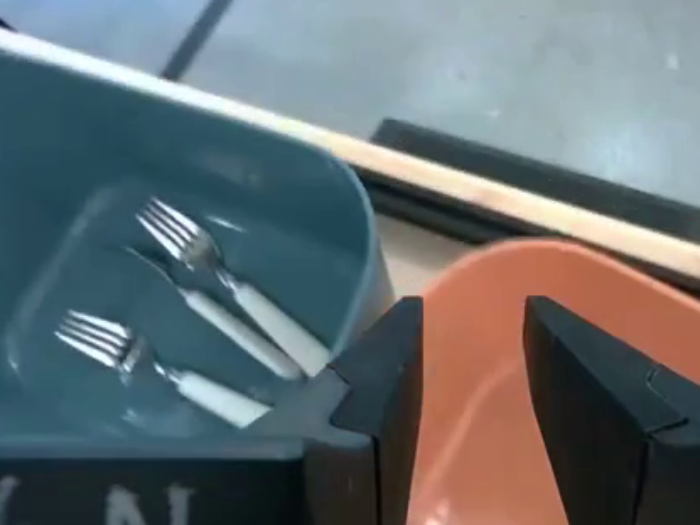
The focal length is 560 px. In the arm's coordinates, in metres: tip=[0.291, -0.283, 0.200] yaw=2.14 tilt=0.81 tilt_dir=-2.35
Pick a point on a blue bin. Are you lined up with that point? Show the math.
Blue bin: at (41, 149)
Where the gripper would land if lowered vertically: (540, 424)
Error right in the picture ≈ -0.286 m
Error up in the picture ≈ 0.157 m
Picture right, in the arm's axes = (cos(yaw), sin(yaw)) = (cos(2.14), sin(2.14)) = (-0.539, 0.842)
Picture up, in the arm's axes = (-sin(yaw), cos(yaw)) = (-0.842, -0.539)
Move = error right * picture right + error up * picture up = -0.286 * (-0.539, 0.842) + 0.157 * (-0.842, -0.539) = (0.022, -0.325) m
Target = tip + move = (0.291, -0.283) + (0.022, -0.325) = (0.313, -0.608) m
Length of the move = sqrt(0.022^2 + (-0.325)^2) = 0.326 m
Lined up (within 0.02 m)? 0.326 >= 0.02, so no
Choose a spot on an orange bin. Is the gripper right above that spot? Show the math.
Orange bin: at (483, 490)
Where the gripper would land if lowered vertically: (540, 424)
Error right in the picture ≈ -0.030 m
Error up in the picture ≈ -0.031 m
Picture right, in the arm's axes = (cos(yaw), sin(yaw)) = (cos(2.14), sin(2.14)) = (-0.539, 0.842)
Picture up, in the arm's axes = (-sin(yaw), cos(yaw)) = (-0.842, -0.539)
Move = error right * picture right + error up * picture up = -0.030 * (-0.539, 0.842) + (-0.031) * (-0.842, -0.539) = (0.042, -0.009) m
Target = tip + move = (0.291, -0.283) + (0.042, -0.009) = (0.333, -0.292) m
Length of the move = sqrt(0.042^2 + (-0.009)^2) = 0.043 m
Lined up (within 0.02 m)? 0.043 >= 0.02, so no
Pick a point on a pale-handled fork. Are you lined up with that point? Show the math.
Pale-handled fork: at (102, 338)
Where the gripper would land if lowered vertically: (540, 424)
Error right in the picture ≈ -0.260 m
Error up in the picture ≈ 0.051 m
Picture right, in the arm's axes = (cos(yaw), sin(yaw)) = (cos(2.14), sin(2.14)) = (-0.539, 0.842)
Picture up, in the arm's axes = (-sin(yaw), cos(yaw)) = (-0.842, -0.539)
Move = error right * picture right + error up * picture up = -0.260 * (-0.539, 0.842) + 0.051 * (-0.842, -0.539) = (0.097, -0.246) m
Target = tip + move = (0.291, -0.283) + (0.097, -0.246) = (0.388, -0.529) m
Length of the move = sqrt(0.097^2 + (-0.246)^2) = 0.264 m
Lined up (within 0.02 m)? 0.264 >= 0.02, so no
